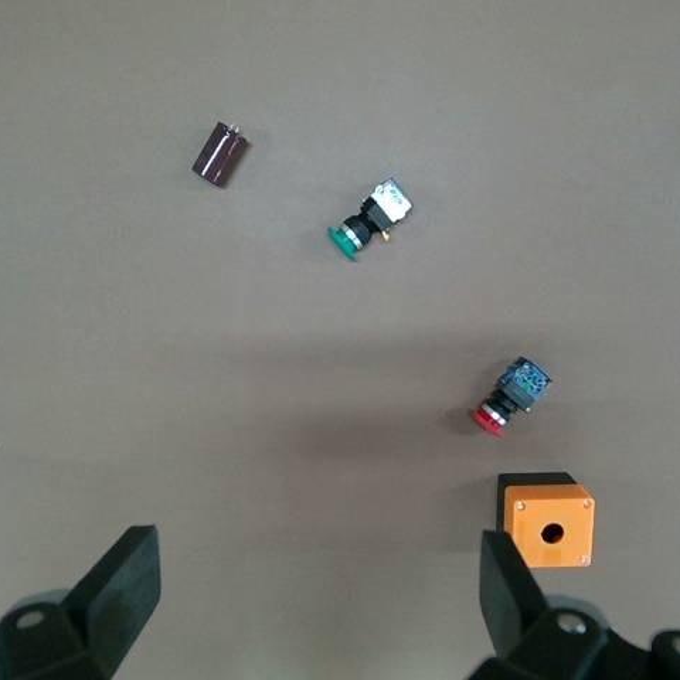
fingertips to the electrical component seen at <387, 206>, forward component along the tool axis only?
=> 35.7 cm
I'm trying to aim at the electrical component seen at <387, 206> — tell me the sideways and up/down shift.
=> right 3.9 cm, then up 14.4 cm
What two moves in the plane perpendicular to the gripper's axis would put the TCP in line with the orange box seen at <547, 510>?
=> right 19.2 cm, then down 14.1 cm
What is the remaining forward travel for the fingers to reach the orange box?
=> 34.0 cm
